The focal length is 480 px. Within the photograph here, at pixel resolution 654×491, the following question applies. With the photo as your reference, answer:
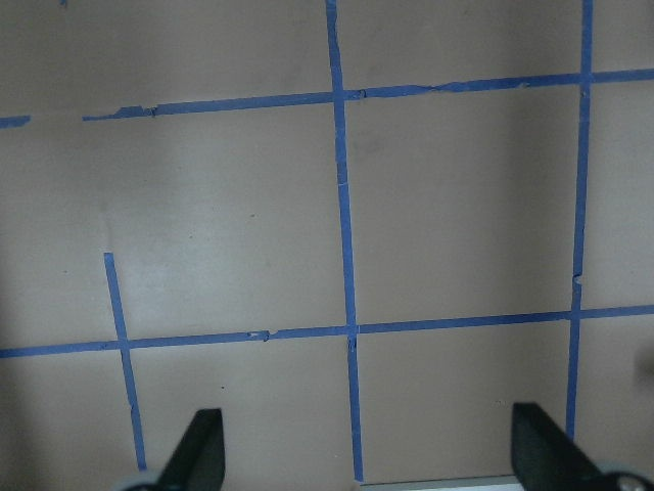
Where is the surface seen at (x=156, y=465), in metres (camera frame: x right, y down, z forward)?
(-0.198, 0.253, 0.546)

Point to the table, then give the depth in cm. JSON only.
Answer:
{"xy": [367, 454], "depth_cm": 54.2}

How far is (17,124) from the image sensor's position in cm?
46.5

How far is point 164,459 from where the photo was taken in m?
0.544

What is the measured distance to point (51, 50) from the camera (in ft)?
1.477

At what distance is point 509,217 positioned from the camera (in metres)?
0.484

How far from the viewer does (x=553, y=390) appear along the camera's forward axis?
52.5 centimetres

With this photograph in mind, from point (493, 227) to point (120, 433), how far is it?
468 millimetres

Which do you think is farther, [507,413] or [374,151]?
[507,413]

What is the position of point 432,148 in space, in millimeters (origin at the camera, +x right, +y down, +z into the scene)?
(102, -95, 469)

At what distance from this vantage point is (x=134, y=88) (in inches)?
18.02

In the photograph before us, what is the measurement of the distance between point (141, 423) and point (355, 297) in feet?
0.924

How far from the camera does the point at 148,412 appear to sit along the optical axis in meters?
0.531

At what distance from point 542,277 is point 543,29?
0.799 ft

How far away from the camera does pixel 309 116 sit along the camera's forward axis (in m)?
0.463

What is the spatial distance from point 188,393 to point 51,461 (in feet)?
0.613

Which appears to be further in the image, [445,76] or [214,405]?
[214,405]

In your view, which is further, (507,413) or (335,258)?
(507,413)
